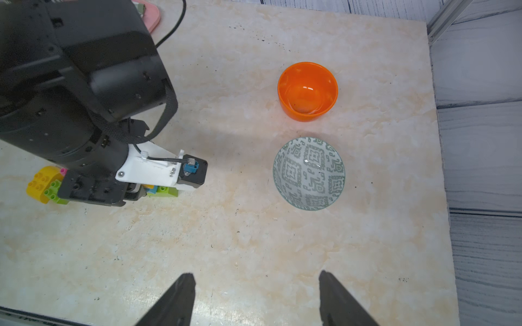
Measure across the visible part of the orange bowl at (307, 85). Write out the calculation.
Physical size ≈ 10.3 cm
Edge pixels: (279, 96), (337, 85)
Apparent size = √((337 - 279)² + (96 - 85)²) = 59 px
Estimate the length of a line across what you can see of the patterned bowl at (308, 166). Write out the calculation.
Physical size ≈ 11.3 cm
Edge pixels: (282, 147), (335, 200)
Apparent size = √((335 - 282)² + (200 - 147)²) = 75 px
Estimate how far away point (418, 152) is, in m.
0.351
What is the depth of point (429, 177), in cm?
34.0
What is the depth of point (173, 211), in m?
0.333
